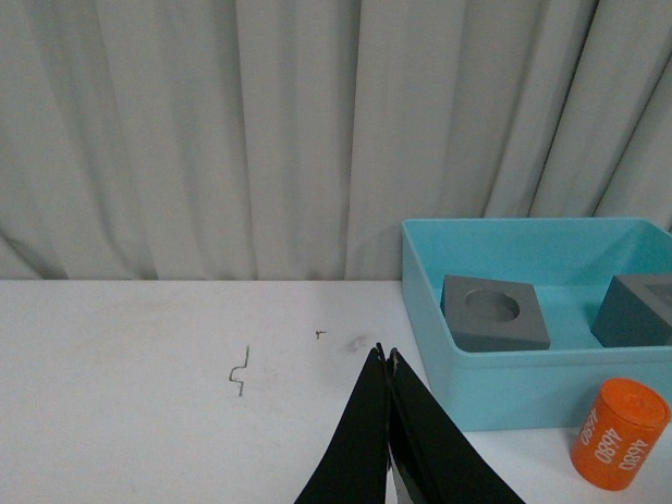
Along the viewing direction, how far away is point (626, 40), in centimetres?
Approx. 42.6 cm

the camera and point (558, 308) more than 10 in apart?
Yes

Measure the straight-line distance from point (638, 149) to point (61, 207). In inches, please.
Approx. 26.7 in

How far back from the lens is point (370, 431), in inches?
Approx. 2.8 in

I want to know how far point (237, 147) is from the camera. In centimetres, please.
Approx. 48.5 cm

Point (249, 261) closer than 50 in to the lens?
Yes

